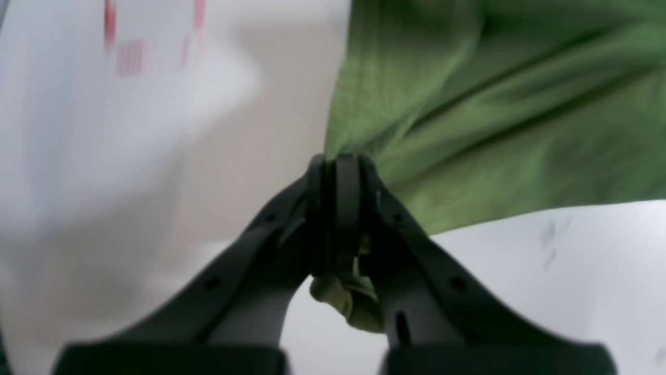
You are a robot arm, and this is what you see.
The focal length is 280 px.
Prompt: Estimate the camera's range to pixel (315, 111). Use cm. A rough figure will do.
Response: about 20 cm

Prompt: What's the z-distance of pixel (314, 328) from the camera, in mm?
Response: about 189 mm

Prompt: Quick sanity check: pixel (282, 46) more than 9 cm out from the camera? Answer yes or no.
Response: yes

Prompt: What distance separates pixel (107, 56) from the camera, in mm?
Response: about 219 mm

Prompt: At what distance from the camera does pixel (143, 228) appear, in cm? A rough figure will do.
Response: about 21 cm

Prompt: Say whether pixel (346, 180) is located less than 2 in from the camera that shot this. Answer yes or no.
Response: no

